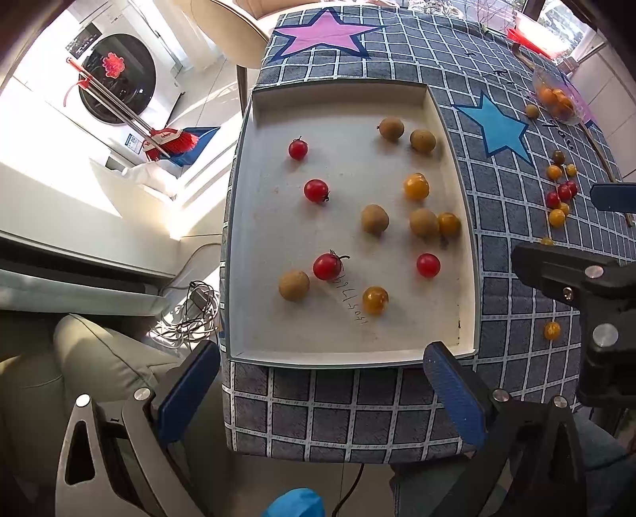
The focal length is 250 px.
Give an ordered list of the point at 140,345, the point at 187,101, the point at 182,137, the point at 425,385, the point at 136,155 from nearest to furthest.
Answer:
the point at 425,385 < the point at 140,345 < the point at 182,137 < the point at 136,155 < the point at 187,101

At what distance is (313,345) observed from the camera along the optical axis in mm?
214

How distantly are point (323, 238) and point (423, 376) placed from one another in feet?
0.53

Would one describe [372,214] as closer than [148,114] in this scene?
Yes

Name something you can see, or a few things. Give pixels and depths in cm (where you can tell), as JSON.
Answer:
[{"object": "white tray", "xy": [469, 222], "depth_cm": 18.3}, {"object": "grey sofa", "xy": [103, 358]}]

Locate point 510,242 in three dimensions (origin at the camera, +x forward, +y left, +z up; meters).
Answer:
(0.204, -0.204, 0.031)

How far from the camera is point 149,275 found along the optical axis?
2.396 ft

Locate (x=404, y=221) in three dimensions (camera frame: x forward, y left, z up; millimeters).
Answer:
(220, -79, 47)

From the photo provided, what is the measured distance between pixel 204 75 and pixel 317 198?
1592 mm

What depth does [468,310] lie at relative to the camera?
189 mm

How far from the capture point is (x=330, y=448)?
7.71 inches

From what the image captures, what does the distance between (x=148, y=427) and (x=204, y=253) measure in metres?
0.89

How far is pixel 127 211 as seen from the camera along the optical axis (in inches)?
23.17

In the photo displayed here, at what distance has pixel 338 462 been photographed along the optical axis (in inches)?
7.64

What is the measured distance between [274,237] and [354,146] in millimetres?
129

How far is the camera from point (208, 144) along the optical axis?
0.93 m

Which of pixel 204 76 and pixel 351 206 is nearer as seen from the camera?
pixel 351 206

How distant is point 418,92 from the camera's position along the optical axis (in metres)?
0.22
